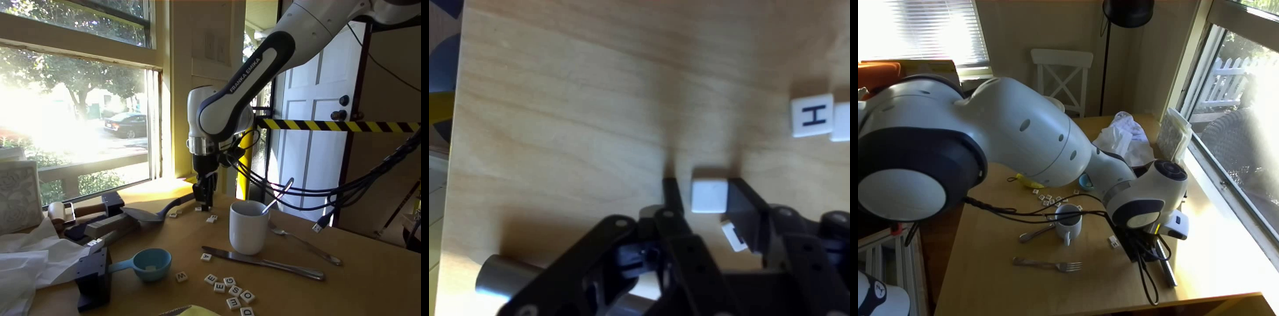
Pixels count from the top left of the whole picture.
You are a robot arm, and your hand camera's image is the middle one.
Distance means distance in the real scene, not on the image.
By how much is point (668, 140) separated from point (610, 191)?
0.135ft

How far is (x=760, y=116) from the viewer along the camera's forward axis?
0.156 meters

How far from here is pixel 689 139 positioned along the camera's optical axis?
16.1 centimetres

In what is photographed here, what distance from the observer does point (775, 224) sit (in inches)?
4.58

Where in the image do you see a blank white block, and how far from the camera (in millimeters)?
(709,197), 167 millimeters

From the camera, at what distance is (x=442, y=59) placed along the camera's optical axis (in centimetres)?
87.2

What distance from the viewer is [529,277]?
0.171m

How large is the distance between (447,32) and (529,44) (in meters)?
0.938

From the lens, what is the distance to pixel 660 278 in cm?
11.5

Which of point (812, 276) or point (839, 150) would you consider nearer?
point (812, 276)

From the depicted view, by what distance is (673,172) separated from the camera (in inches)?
6.57

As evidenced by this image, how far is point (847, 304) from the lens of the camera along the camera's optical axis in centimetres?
7.1

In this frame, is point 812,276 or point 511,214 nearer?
point 812,276

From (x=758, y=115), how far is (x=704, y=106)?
0.089 ft

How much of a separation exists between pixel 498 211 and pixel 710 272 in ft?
0.439

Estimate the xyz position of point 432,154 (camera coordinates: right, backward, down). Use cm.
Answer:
(-55.3, -87.6, -0.9)

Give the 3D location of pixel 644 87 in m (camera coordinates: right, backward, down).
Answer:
(0.003, -0.155, -0.034)
